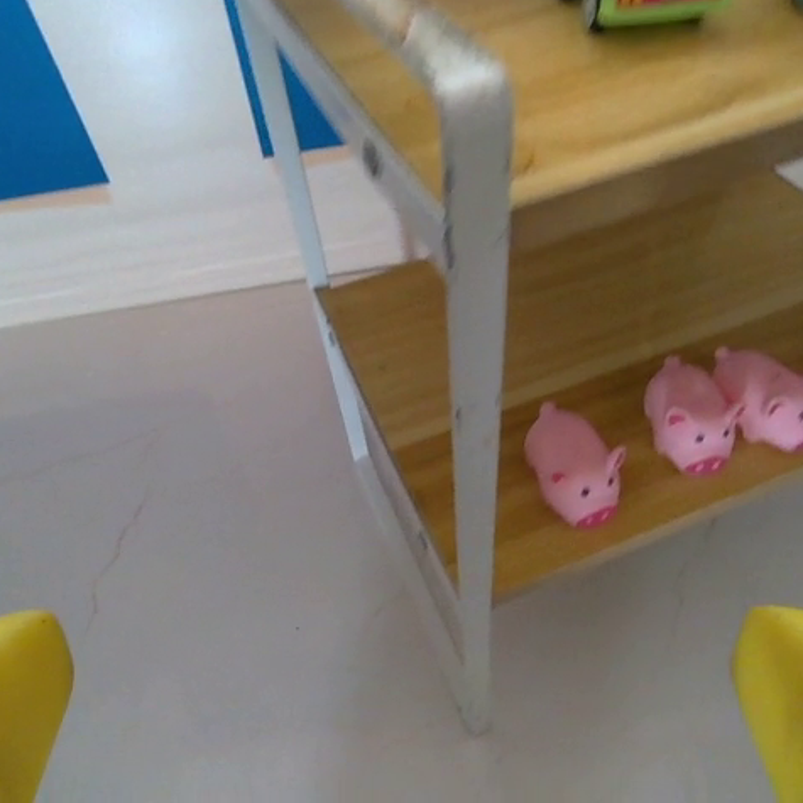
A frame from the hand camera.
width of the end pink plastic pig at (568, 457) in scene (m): 0.04
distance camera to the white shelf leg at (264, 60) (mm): 270
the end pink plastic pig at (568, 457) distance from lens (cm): 26
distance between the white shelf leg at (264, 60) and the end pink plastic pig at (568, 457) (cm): 20
